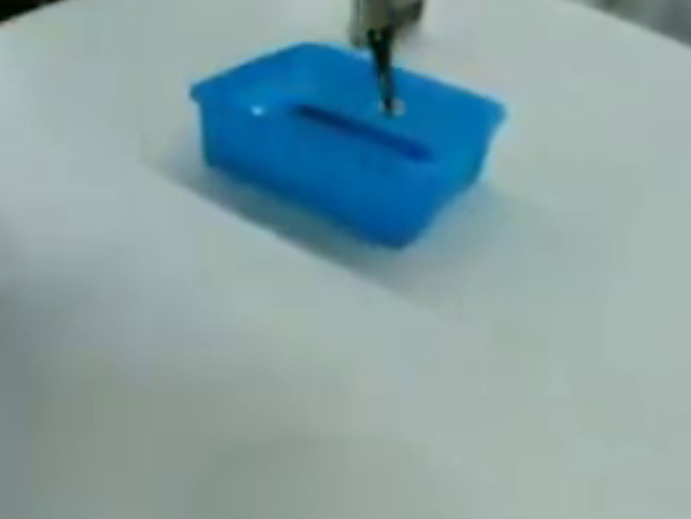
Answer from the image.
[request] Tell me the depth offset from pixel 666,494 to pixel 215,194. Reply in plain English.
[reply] The extra depth of pixel 215,194 over pixel 666,494 is 5.6 in.
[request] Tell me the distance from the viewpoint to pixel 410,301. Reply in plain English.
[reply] Pixel 410,301 is at a depth of 10.7 in.
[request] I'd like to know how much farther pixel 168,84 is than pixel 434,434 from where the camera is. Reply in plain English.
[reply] The depth gap between pixel 434,434 and the farther pixel 168,84 is 9.6 in.
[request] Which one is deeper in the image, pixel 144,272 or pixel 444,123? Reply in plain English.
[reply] Between pixel 444,123 and pixel 144,272, the one lying at greater depth is pixel 444,123.
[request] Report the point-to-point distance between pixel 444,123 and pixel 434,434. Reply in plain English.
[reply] Measured point to point, pixel 444,123 and pixel 434,434 are 8.7 in apart.
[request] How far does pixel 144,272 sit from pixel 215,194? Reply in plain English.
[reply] Pixel 215,194 and pixel 144,272 are 3.0 in apart.
